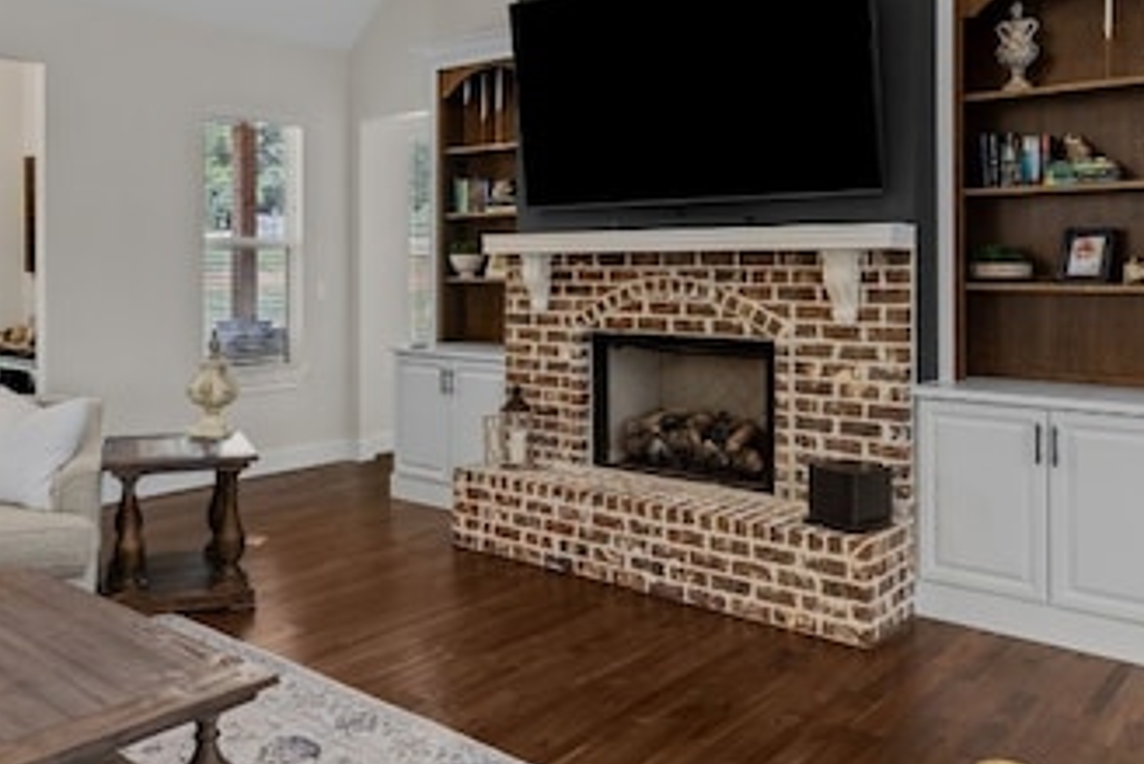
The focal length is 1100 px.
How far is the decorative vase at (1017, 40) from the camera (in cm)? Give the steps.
Edge pixels: (1018, 1), (1018, 90)
True span ~ 34.0 cm
Apparent span = 90 - 1 = 89 px
Distance from the camera = focal length * true span / apparent span = 1100 * 34.0 / 89 = 420.2 cm
